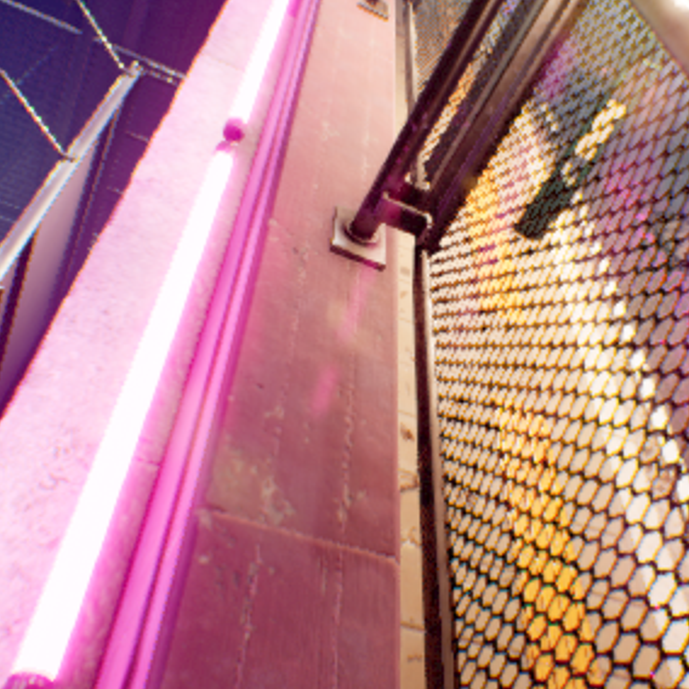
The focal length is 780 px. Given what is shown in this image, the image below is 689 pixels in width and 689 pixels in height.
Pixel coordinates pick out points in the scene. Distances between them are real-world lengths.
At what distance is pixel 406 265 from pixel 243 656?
10.8 ft

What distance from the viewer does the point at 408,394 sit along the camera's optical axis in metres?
3.84

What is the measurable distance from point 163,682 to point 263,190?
1.95 metres

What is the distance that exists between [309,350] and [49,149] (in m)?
6.89

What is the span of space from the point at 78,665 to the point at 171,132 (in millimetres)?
2667

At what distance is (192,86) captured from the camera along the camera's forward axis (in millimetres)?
4569

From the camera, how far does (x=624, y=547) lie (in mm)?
3711

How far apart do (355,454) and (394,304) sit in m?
0.67

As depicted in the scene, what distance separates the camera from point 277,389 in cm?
207

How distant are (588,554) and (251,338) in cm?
220

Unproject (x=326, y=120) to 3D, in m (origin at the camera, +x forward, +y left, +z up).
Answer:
(3.25, 0.07, 0.97)

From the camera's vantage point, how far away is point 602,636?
329 centimetres

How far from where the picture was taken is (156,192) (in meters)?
3.73

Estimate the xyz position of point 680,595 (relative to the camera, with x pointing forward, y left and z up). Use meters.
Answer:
(3.64, -1.58, -1.15)

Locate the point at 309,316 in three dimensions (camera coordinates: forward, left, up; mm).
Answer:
(2322, 92, 96)

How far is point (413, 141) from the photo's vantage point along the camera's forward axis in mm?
2385

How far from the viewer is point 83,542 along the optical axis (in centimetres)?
184

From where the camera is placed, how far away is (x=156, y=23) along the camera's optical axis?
37.1ft
